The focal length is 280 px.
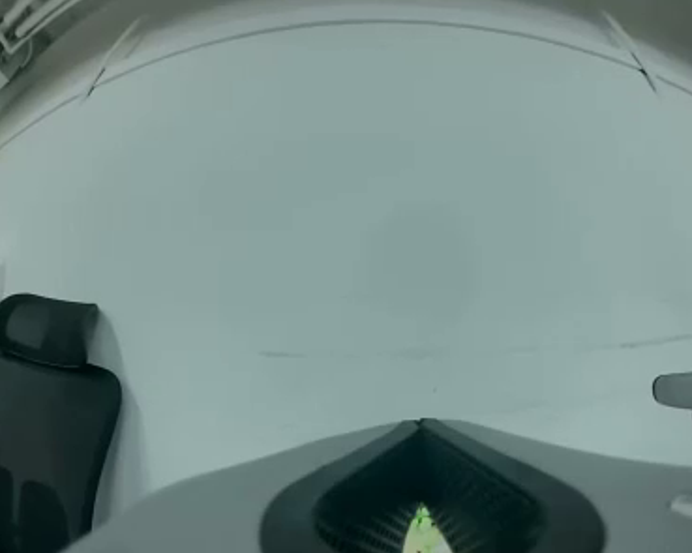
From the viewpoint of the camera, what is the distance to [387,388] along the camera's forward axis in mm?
471

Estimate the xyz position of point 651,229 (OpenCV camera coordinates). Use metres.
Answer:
(0.759, -0.132, 0.457)

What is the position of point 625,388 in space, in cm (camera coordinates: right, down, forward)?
(55.9, 23.4, 37.8)

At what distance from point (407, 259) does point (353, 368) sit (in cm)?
22.9

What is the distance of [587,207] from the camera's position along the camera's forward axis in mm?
505

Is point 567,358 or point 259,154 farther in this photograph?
point 259,154

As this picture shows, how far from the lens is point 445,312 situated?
1.620 feet

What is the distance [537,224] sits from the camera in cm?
51.4

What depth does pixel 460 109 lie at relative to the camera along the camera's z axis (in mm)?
633

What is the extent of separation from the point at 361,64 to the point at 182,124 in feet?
1.797

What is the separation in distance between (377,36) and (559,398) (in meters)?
1.134

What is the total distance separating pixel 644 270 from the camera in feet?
1.432

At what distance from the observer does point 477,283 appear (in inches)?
19.65

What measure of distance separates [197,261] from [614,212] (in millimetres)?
979

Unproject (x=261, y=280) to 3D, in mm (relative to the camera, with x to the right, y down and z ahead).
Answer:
(-168, 7, 570)

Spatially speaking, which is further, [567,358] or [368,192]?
[368,192]

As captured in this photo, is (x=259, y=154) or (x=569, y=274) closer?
(x=569, y=274)

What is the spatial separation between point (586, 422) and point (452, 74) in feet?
3.089

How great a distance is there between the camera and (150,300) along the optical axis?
60.2cm

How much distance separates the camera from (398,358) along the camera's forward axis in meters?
0.483

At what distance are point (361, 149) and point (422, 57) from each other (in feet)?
1.381
